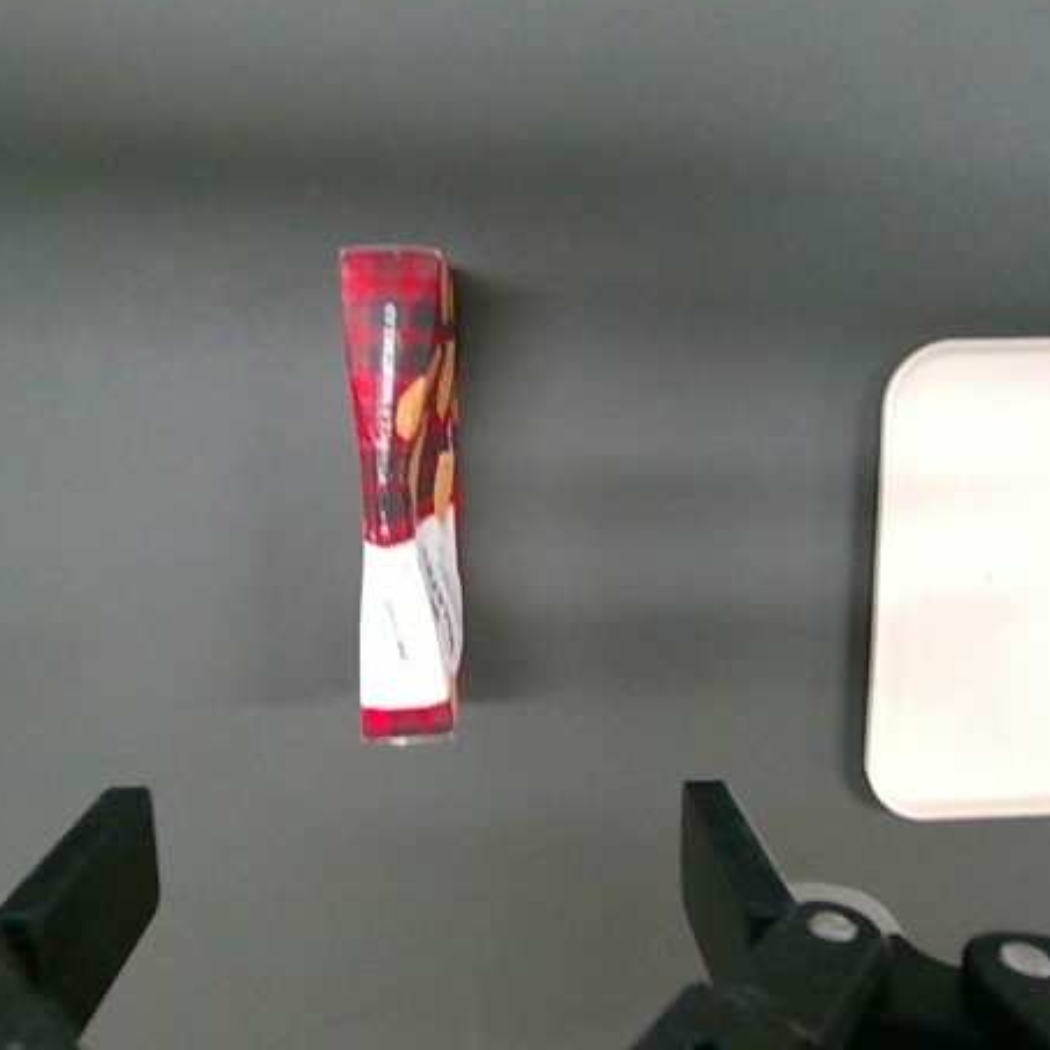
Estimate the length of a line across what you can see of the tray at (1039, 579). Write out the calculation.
Actual span ≈ 27.1 cm
Opposite edges: (1039, 340), (1039, 816)
Span in pixels = 816 − 340 = 476 px
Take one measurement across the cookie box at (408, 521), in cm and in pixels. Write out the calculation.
Actual span ≈ 20.6 cm
Opposite edges: (396, 247), (418, 737)
Span in pixels = √((418 − 396)² + (737 − 247)²) = 490 px
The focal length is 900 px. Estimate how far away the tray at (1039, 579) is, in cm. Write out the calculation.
Distance from the camera = focal length × actual span ÷ span in pixels = 900 × 27.1 ÷ 476 = 51.2 cm
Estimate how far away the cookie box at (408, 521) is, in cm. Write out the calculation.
Distance from the camera = focal length × actual span ÷ span in pixels = 900 × 20.6 ÷ 490 = 37.8 cm
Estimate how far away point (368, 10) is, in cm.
44.1
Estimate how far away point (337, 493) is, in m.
0.477
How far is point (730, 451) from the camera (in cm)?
47.9
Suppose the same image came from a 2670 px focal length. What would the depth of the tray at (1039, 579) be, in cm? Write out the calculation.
Distance from the camera = focal length × actual span ÷ span in pixels = 2670 × 27.1 ÷ 476 = 152.0 cm
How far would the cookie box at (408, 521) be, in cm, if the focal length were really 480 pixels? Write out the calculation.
Distance from the camera = focal length × actual span ÷ span in pixels = 480 × 20.6 ÷ 490 = 20.2 cm
